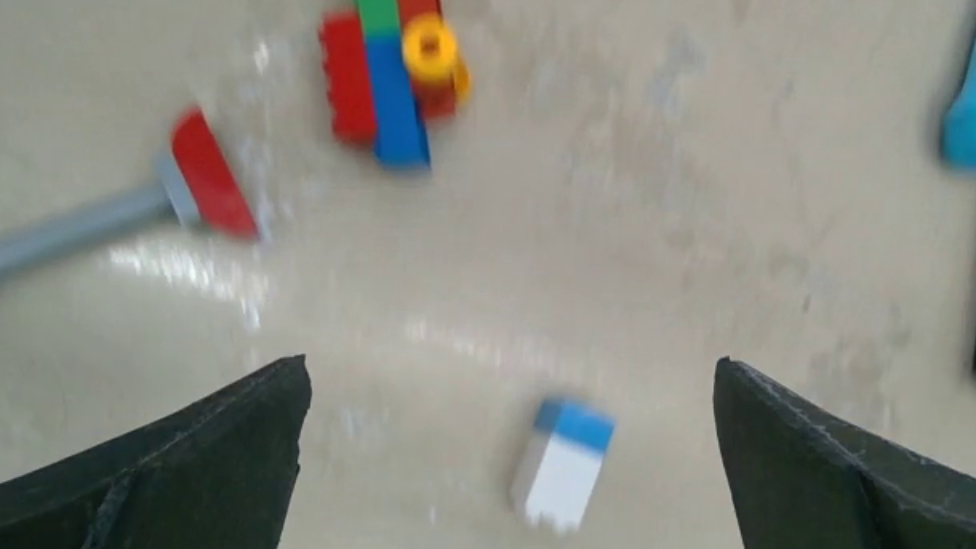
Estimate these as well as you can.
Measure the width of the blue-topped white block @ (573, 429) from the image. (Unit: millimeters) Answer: around 40 mm
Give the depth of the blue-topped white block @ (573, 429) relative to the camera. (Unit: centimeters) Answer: around 35.7 cm
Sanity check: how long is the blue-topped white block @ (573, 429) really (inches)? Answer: around 2.5 in
